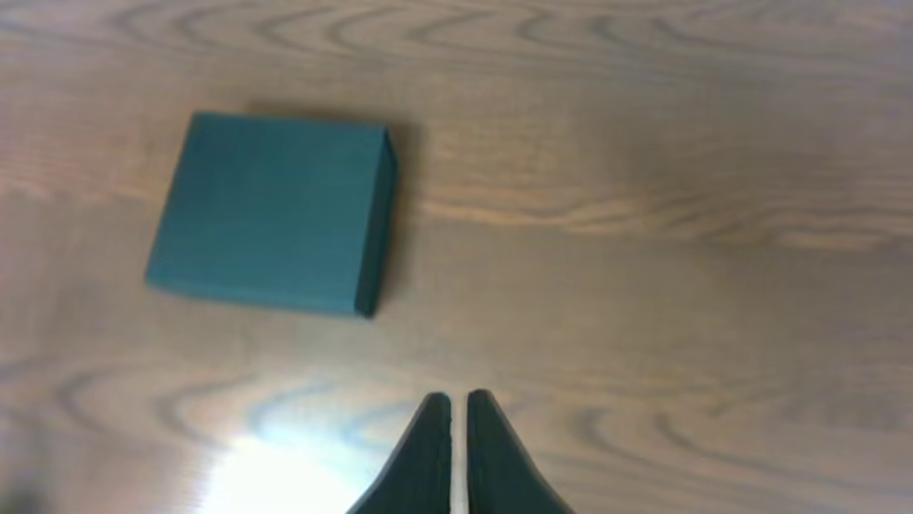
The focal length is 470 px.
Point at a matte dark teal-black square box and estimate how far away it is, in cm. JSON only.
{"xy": [271, 237], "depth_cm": 43.2}
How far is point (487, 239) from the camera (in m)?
0.51
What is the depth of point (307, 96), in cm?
56.7
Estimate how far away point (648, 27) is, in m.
0.57
